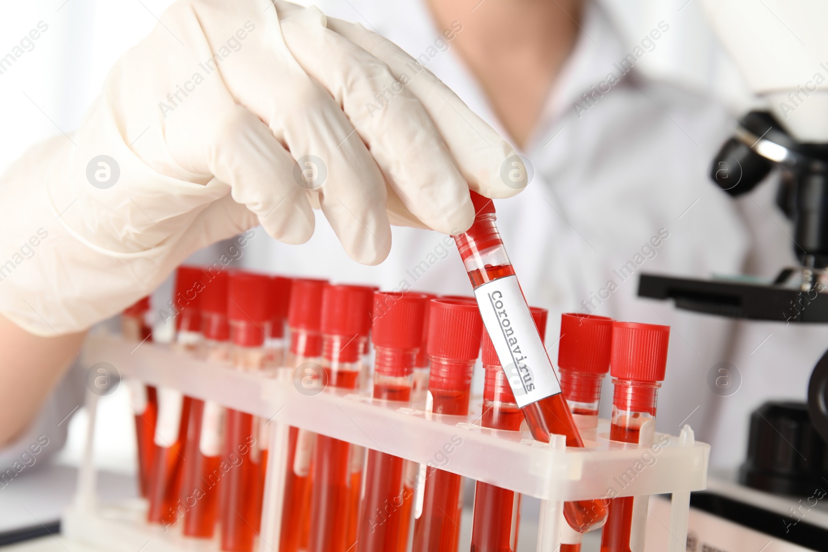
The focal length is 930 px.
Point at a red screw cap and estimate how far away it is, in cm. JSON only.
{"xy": [345, 318], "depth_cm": 29.0}
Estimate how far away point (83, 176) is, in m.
0.29
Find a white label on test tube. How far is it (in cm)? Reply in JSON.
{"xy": [516, 340], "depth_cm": 24.5}
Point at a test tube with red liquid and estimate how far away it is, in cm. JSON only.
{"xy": [519, 346], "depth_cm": 24.4}
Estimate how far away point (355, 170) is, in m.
0.26
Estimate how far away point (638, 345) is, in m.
0.25
